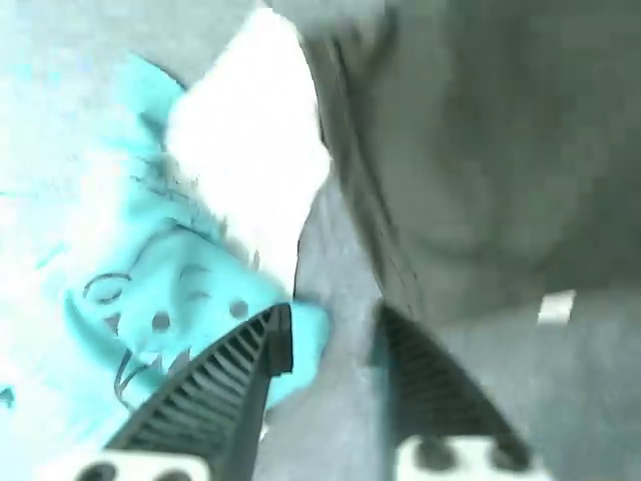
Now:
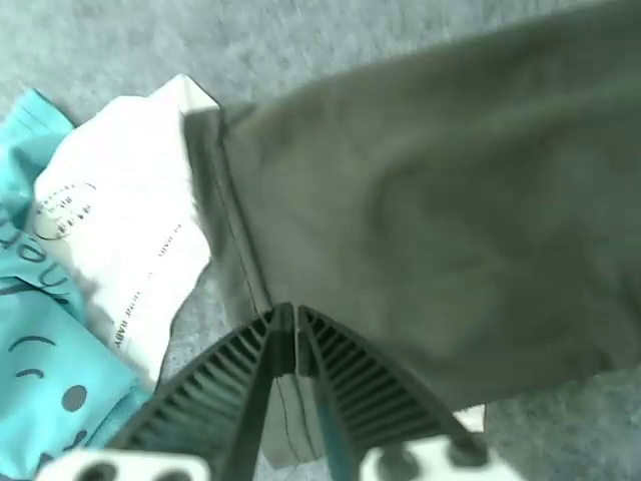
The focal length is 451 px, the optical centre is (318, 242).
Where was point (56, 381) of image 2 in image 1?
[219, 298]
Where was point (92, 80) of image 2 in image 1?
[182, 35]
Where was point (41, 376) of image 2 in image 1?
[207, 295]
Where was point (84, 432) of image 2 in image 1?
hidden
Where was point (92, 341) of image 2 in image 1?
[237, 264]
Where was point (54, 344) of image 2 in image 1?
[210, 270]
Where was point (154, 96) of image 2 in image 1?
[242, 40]
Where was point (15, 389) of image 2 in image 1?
[191, 308]
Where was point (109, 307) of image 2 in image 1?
[242, 236]
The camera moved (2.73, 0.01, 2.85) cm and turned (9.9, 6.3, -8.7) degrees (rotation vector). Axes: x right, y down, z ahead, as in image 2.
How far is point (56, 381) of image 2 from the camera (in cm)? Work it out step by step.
In image 1: (219, 298)
Lens distortion: small
Corrected for the turn = (219, 298) rotated by (-9.9, -6.3, 8.7) degrees = (147, 362)
Parallax in x = 147 - 56 = 91 px
Pixels from centre = 147 - 318 = -171 px
Depth = (focal length * move right - pixels from centre * move ahead) / parallax = (451 * 2.73 - (-171) * 2.85) / 91 = (1231.23 - (-487.35)) / 91 = 1718.58 / 91 = 18.9 cm
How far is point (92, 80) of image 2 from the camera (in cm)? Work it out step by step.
In image 1: (182, 35)
Lens distortion: small
Corrected for the turn = (182, 35) rotated by (-9.9, -6.3, 8.7) degrees = (164, 97)
Parallax in x = 164 - 92 = 72 px
Pixels from centre = 164 - 318 = -154 px
Depth = (focal length * move right - pixels from centre * move ahead) / parallax = (451 * 2.73 - (-154) * 2.85) / 72 = (1231.23 - (-438.9)) / 72 = 1670.13 / 72 = 23.2 cm
